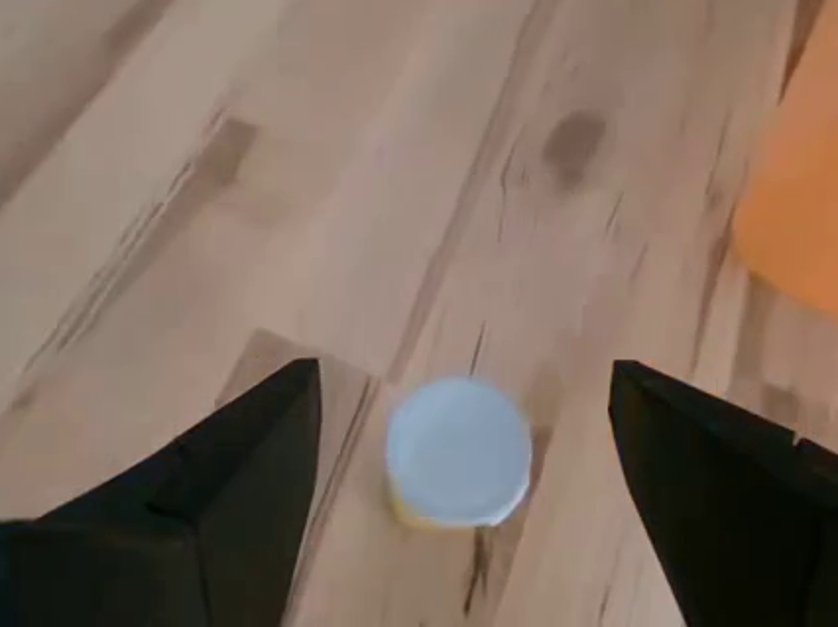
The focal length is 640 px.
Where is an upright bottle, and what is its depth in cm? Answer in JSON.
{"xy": [457, 451], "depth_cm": 11.3}
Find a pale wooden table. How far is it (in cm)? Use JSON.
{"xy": [71, 177], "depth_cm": 20.1}
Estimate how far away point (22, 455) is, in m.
0.162
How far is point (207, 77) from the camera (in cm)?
22.2
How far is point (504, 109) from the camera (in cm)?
22.5
